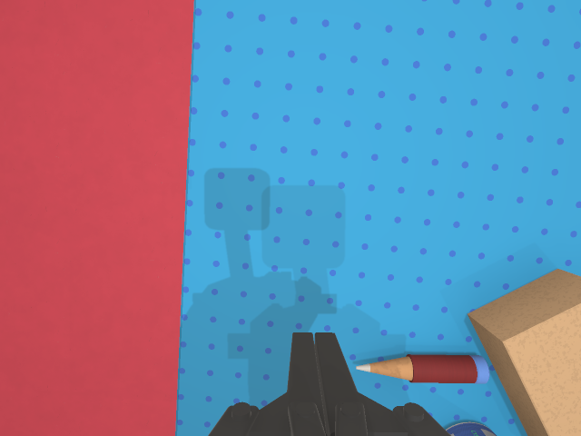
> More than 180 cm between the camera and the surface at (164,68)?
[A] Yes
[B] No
B
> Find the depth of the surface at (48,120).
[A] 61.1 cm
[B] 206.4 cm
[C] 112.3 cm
C
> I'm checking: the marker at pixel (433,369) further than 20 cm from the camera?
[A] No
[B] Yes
B
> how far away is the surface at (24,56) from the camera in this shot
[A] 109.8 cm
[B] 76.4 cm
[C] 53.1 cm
A
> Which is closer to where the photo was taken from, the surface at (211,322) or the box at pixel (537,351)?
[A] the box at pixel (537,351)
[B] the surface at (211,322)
A
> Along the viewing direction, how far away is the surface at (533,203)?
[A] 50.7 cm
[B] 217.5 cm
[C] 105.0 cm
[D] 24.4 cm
D
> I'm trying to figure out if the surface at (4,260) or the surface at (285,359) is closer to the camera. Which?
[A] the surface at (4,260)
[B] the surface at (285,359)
B
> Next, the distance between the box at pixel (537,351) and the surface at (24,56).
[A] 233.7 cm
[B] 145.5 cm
B
